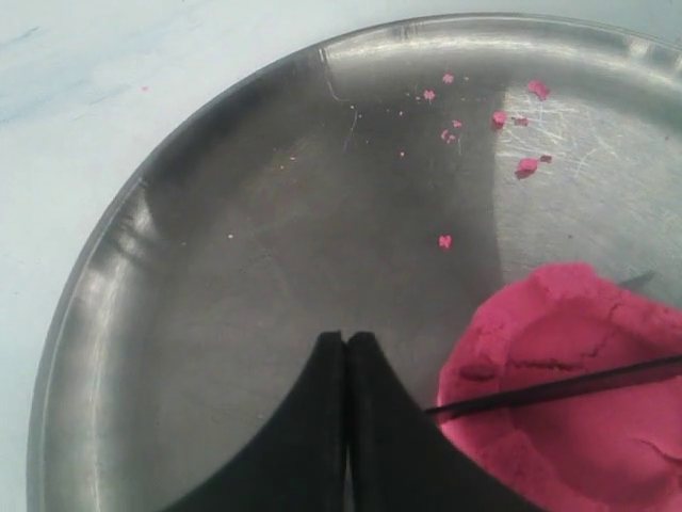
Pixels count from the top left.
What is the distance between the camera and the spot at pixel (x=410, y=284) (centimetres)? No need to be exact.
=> It's 16 centimetres away.
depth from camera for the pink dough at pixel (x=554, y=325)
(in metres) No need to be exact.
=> That's 0.14 metres.
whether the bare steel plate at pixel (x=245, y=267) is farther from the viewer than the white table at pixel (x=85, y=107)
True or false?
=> False.
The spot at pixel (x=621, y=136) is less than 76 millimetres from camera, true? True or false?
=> False.
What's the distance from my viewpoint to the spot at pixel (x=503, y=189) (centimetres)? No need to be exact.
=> 18 centimetres.
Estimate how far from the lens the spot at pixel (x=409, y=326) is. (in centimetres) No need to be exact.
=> Looks like 15 centimetres.
